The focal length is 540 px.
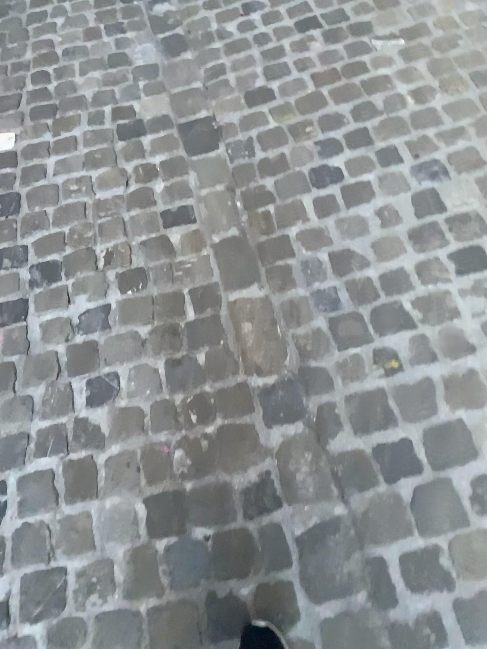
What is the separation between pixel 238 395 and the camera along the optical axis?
4.21ft

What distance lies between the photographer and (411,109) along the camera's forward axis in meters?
1.67

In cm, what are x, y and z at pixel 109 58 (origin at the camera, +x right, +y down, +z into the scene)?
(-51, -100, 206)

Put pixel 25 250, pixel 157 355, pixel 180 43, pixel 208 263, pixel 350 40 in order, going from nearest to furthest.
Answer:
pixel 157 355 → pixel 208 263 → pixel 25 250 → pixel 350 40 → pixel 180 43

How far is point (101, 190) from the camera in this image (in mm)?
1688

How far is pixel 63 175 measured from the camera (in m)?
1.74

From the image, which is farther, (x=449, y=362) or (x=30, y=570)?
(x=449, y=362)

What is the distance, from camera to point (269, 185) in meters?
1.61

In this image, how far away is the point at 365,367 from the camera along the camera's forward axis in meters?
1.27

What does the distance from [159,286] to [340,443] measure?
64cm

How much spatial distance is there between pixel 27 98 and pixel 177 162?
0.71 meters

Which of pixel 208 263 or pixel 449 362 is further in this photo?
pixel 208 263

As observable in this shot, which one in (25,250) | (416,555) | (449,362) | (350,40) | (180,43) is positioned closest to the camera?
(416,555)

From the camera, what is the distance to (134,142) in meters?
1.79

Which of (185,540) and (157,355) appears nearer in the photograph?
(185,540)

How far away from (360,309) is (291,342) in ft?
0.63

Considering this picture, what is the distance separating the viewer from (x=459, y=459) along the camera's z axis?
1121 millimetres

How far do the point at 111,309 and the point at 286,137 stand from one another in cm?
78

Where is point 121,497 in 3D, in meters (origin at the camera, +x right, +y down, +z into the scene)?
(-0.26, 0.39, 1.18)

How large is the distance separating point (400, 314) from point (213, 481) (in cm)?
60

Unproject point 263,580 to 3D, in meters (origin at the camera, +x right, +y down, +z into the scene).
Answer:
(0.04, 0.52, 1.06)

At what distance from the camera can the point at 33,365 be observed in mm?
1376

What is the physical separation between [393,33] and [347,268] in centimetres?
101
